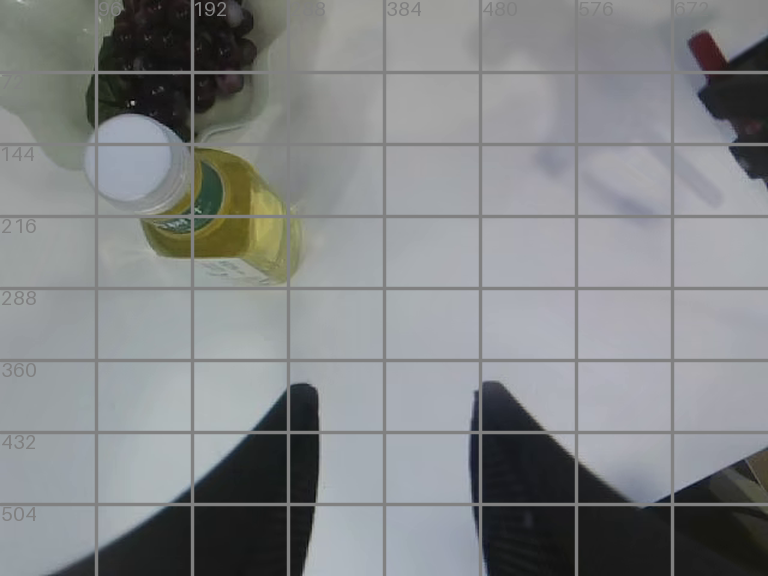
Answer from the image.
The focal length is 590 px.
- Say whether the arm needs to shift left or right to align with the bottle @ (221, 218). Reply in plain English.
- Aligning the TCP with the bottle @ (221, 218) requires a shift to the left.
